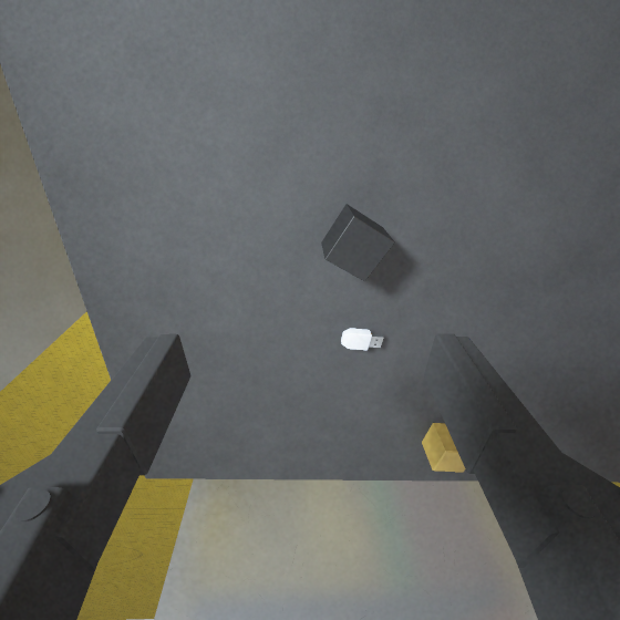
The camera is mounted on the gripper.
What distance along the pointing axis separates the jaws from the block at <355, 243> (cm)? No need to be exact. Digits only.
11
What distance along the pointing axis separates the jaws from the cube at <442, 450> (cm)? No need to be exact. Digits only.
11
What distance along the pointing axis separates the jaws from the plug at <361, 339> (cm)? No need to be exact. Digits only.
13
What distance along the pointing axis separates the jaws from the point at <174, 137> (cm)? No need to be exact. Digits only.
14
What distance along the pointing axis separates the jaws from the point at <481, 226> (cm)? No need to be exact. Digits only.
15
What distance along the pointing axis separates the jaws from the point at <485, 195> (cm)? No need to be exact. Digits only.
15
